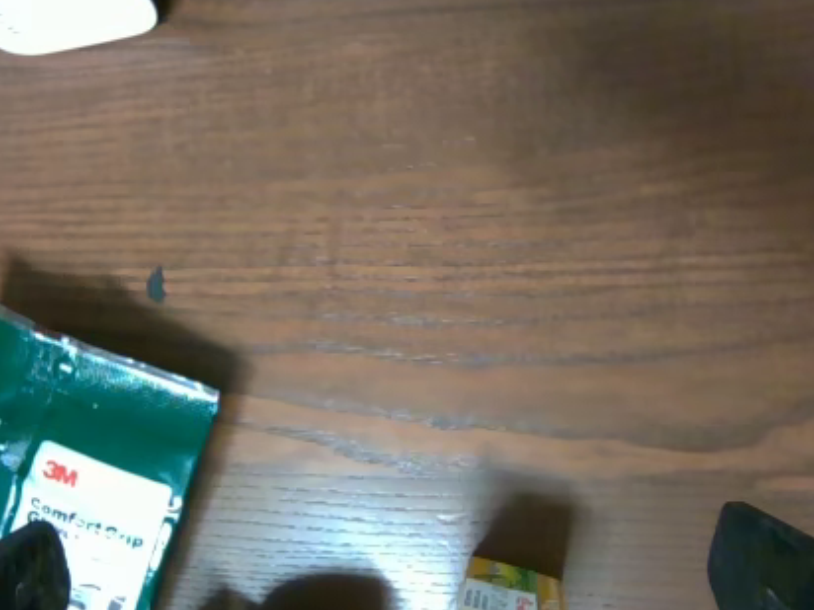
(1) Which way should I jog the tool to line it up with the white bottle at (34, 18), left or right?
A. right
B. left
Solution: B.
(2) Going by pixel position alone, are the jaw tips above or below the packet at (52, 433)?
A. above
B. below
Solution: B.
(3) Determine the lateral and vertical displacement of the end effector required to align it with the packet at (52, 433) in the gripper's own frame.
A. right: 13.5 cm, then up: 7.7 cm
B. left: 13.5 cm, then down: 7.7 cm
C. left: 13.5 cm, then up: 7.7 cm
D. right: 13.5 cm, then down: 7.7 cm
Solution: B.
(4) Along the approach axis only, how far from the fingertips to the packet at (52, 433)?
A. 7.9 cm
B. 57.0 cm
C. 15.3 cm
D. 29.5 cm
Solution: C.
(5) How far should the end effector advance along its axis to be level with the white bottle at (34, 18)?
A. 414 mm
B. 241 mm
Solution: B.
